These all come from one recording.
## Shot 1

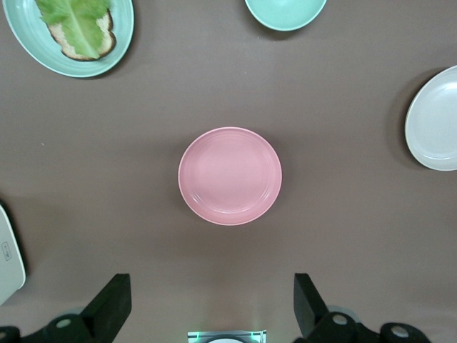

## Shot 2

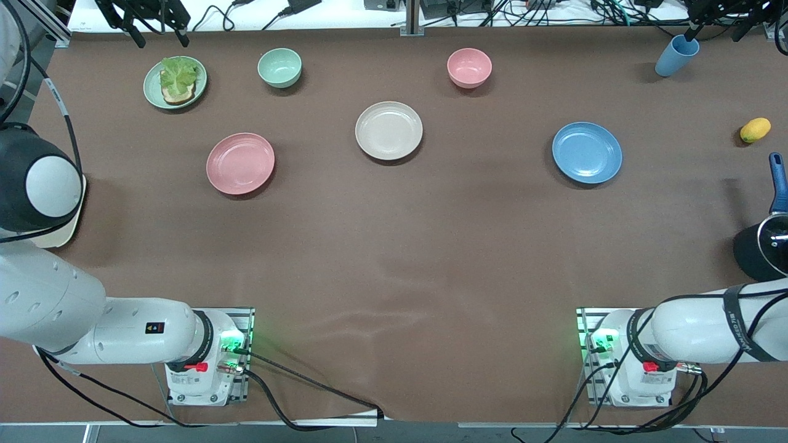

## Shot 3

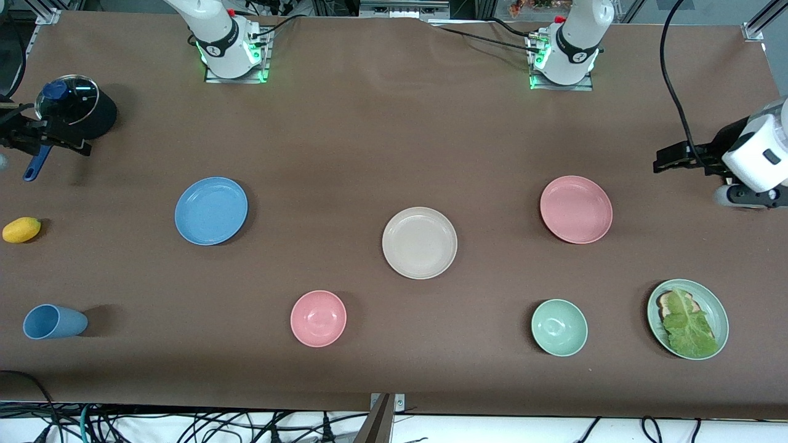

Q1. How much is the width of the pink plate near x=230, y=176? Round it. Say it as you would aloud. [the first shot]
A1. twenty centimetres

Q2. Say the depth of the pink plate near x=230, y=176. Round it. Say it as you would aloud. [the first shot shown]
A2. fifty-five centimetres

